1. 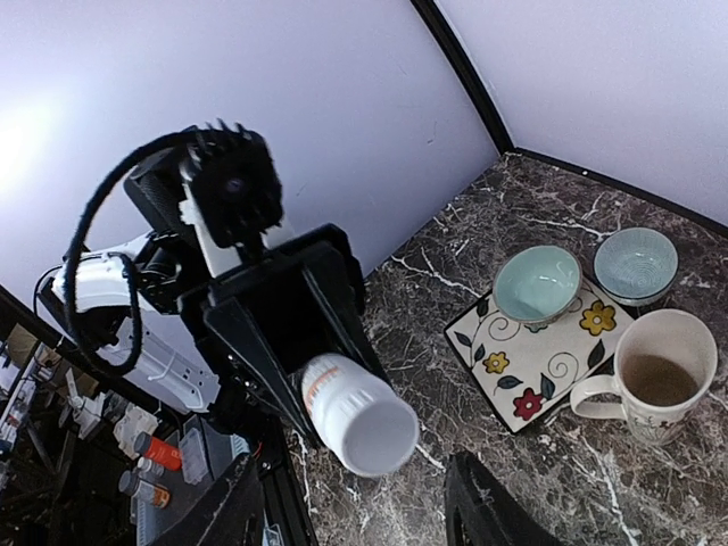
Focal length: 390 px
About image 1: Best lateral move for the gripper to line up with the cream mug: right.
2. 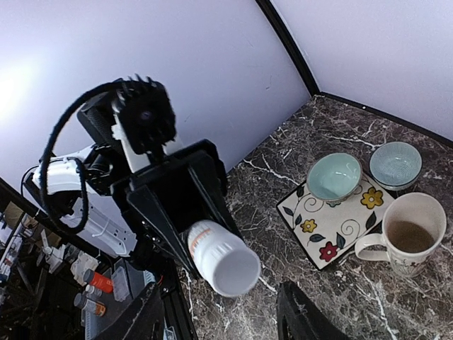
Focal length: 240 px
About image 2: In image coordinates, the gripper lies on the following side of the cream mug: left.
